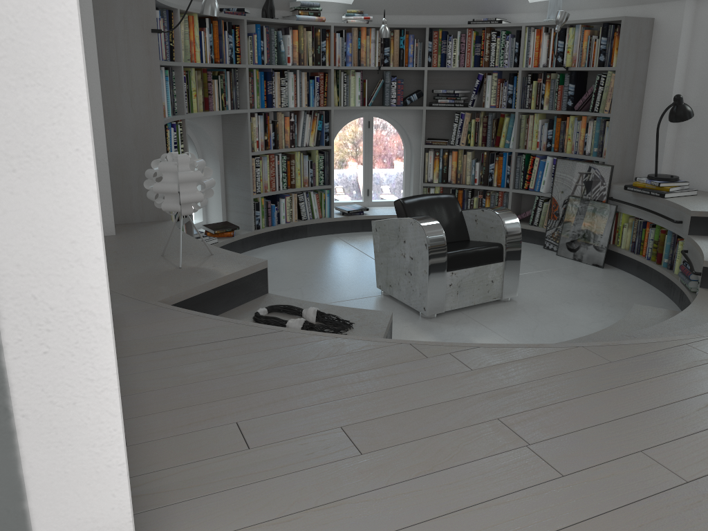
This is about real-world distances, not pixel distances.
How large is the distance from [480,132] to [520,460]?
5.00m

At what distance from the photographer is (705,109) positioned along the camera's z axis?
4.90 meters

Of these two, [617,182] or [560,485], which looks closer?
[560,485]

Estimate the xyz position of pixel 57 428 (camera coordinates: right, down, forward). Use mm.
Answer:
(-490, 300, 1014)

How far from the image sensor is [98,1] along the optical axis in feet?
11.2

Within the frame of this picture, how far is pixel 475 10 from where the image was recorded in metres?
6.06

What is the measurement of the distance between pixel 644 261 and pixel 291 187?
10.5 ft

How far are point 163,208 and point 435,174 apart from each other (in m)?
3.88

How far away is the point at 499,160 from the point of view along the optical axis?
6.06m

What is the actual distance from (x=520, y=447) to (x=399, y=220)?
9.19ft

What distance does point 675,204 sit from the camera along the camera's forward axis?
4.49m

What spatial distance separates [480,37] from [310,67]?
5.44 feet

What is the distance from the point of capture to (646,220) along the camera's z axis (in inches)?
192

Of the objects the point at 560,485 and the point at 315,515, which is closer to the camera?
the point at 315,515

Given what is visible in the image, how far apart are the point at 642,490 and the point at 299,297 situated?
3317 millimetres

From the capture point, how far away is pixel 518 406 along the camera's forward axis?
5.58 feet

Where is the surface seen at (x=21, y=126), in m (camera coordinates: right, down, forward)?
(-0.48, -0.17, 0.88)

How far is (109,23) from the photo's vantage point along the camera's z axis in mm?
3447

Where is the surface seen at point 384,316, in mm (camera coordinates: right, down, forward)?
(140, 316, 2795)

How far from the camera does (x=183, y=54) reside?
460cm

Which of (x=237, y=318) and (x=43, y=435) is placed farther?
(x=237, y=318)

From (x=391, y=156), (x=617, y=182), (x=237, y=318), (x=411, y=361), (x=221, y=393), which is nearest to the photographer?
(x=221, y=393)

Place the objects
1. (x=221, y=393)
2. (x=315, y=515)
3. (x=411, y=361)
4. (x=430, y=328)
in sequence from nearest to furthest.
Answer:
(x=315, y=515)
(x=221, y=393)
(x=411, y=361)
(x=430, y=328)
